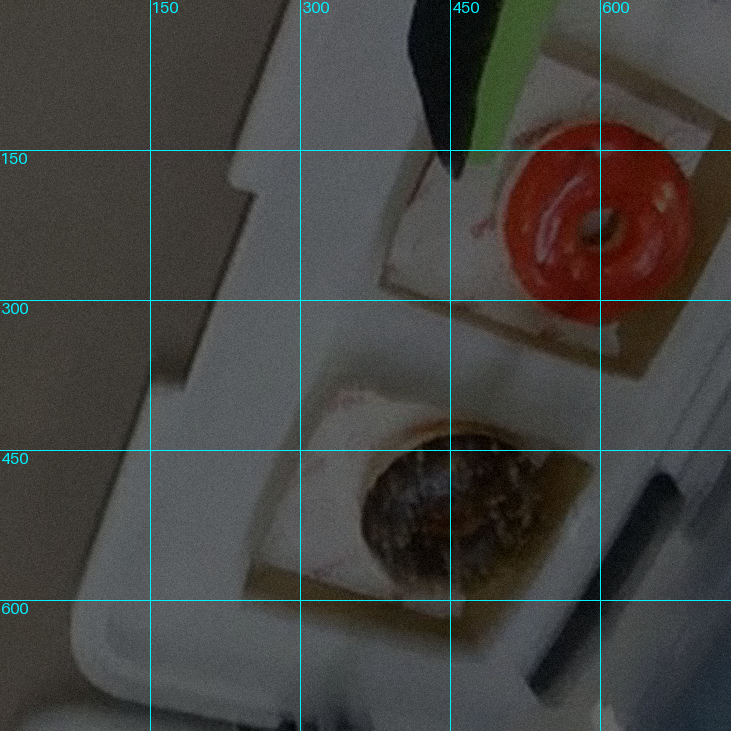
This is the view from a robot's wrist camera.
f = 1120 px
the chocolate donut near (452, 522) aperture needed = 3.6 inches
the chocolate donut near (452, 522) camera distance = 21.4 inches
